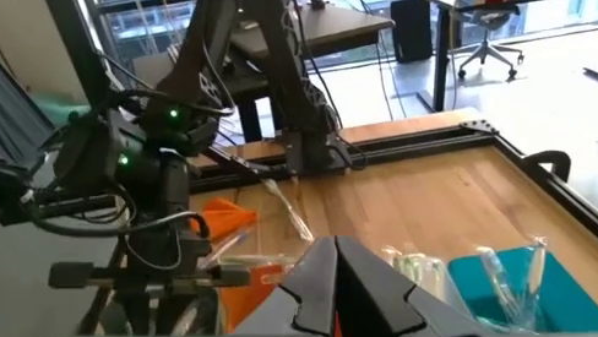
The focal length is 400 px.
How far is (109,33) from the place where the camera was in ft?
11.71

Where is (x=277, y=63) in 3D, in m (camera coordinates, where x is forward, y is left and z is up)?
(0.661, 0.035, 0.174)

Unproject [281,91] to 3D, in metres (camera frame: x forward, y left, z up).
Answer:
(0.711, 0.031, 0.137)

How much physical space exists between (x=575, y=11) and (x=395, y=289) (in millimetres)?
4740

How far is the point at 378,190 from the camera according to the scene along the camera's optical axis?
73.1 centimetres

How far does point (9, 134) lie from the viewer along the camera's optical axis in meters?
2.72

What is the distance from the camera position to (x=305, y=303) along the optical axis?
0.07 m

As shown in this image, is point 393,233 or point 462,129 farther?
point 462,129

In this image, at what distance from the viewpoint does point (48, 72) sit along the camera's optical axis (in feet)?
11.00

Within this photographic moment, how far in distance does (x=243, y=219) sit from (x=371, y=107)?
247.2 centimetres

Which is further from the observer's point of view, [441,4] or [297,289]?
[441,4]

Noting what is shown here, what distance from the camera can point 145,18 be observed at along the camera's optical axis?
3.55 metres

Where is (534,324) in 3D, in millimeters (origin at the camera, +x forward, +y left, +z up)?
(429, -262, -173)

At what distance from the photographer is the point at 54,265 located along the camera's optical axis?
33.5cm

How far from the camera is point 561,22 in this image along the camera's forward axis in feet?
12.38

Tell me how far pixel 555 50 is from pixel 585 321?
390.2 cm

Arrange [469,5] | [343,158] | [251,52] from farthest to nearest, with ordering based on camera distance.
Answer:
[469,5]
[251,52]
[343,158]

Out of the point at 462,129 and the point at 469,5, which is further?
the point at 469,5

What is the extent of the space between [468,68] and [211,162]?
322.8cm

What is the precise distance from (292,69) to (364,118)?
2.27 metres

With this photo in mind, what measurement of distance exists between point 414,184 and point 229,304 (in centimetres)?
42.0

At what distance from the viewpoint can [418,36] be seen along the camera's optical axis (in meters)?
3.53

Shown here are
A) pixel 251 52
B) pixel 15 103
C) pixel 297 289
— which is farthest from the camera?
pixel 15 103
